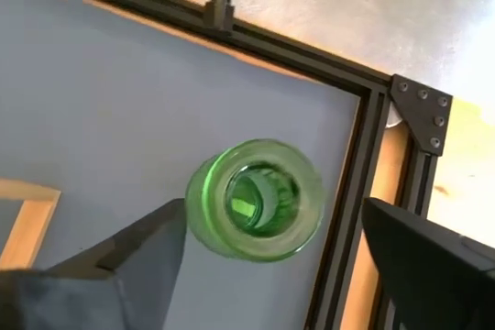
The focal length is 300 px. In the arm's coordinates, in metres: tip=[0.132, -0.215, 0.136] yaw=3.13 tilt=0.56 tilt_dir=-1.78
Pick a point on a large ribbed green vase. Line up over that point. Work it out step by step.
Large ribbed green vase: at (255, 177)
Spot straight below the gripper: (259, 215)
Offset right in the image: about -0.001 m
Offset up in the image: about 0.018 m
Image right, in the arm's axes = (cos(yaw), sin(yaw)) = (cos(3.13), sin(3.13)) = (-1.000, 0.012)
Image up, in the arm's axes = (-sin(yaw), cos(yaw)) = (-0.012, -1.000)
Move = offset right * image right + offset up * image up = -0.001 * (-1.000, 0.012) + 0.018 * (-0.012, -1.000) = (0.001, -0.018) m
Goal = tip + move = (0.132, -0.215) + (0.001, -0.018) = (0.133, -0.233) m
Length of the move = sqrt(0.001^2 + (-0.018)^2) = 0.018 m
Lined up before the move (within 0.02 m)? 0.018 < 0.02, so yes
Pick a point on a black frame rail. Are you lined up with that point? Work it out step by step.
Black frame rail: at (208, 21)
Spot straight below the gripper: (259, 215)
Offset right in the image: about -0.026 m
Offset up in the image: about 0.162 m
Image right, in the arm's axes = (cos(yaw), sin(yaw)) = (cos(3.13), sin(3.13)) = (-1.000, 0.012)
Image up, in the arm's axes = (-sin(yaw), cos(yaw)) = (-0.012, -1.000)
Move = offset right * image right + offset up * image up = -0.026 * (-1.000, 0.012) + 0.162 * (-0.012, -1.000) = (0.024, -0.162) m
Goal = tip + move = (0.132, -0.215) + (0.024, -0.162) = (0.156, -0.377) m
Length of the move = sqrt(0.024^2 + (-0.162)^2) = 0.164 m
Lined up (within 0.02 m)? 0.164 >= 0.02, so no
